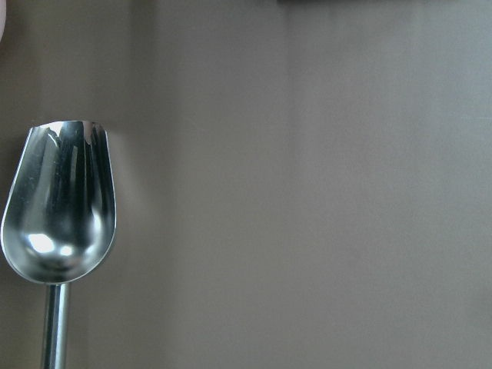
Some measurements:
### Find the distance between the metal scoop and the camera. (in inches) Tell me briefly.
Roughly 12.4 inches from the viewpoint.

